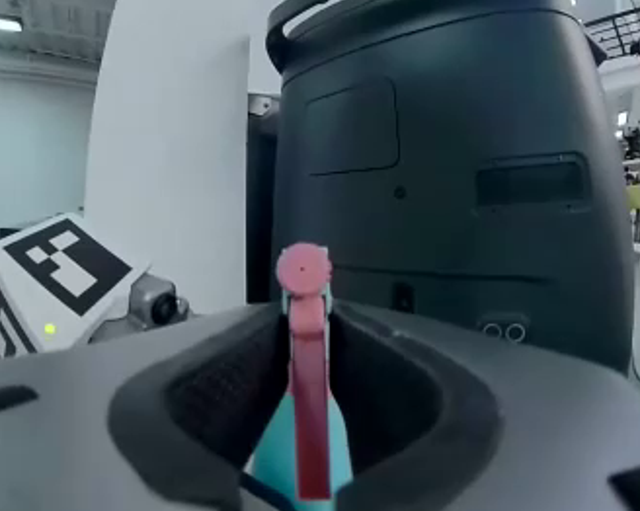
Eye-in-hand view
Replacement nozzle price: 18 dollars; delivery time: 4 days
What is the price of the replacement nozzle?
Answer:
The replacement nozzle costs 18 dollars.
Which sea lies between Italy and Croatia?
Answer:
The Adriatic Sea lies between Italy and Croatia.
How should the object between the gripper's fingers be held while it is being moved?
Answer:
Firmly and upright, without crushing it
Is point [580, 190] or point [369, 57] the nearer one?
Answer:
point [580, 190]
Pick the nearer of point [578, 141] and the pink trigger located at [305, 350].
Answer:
the pink trigger located at [305, 350]
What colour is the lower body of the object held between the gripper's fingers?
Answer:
Teal
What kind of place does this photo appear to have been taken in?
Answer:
It appears to be an indoor workshop or lab with pale walls and large equipment.
